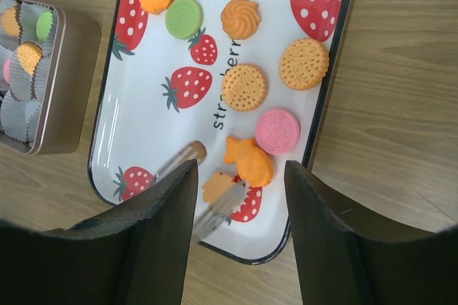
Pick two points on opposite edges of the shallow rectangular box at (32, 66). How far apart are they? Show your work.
Real size ≈ 19.1 cm
Opposite edges: (20, 151), (42, 3)
Size in the image = √((42 - 20)² + (151 - 3)²) = 150 px
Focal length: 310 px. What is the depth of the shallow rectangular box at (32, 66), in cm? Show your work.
Depth = focal length · real size / size in the image = 310 · 19.1 / 150 = 39.5 cm
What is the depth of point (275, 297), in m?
0.31
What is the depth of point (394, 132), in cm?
26.8
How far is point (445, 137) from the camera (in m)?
0.25
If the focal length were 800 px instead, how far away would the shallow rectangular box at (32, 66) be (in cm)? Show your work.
Depth = focal length · real size / size in the image = 800 · 19.1 / 150 = 101.9 cm
